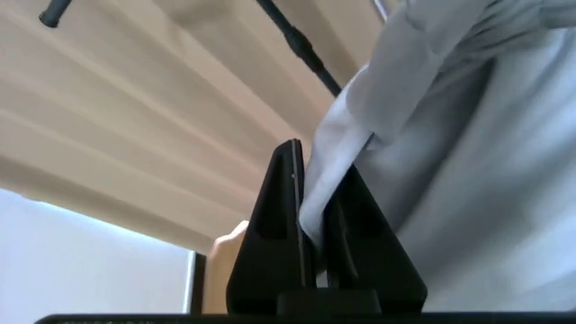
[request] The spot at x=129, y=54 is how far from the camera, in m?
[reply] 0.745 m
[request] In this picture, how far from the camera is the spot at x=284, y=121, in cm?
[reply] 96.5 cm
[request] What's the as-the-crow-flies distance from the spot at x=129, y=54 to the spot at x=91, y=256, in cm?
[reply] 85.2 cm
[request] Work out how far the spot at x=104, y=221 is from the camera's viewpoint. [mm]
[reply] 1239 mm
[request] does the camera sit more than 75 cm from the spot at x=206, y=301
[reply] yes
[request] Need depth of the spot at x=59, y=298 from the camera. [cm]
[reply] 102.4 cm
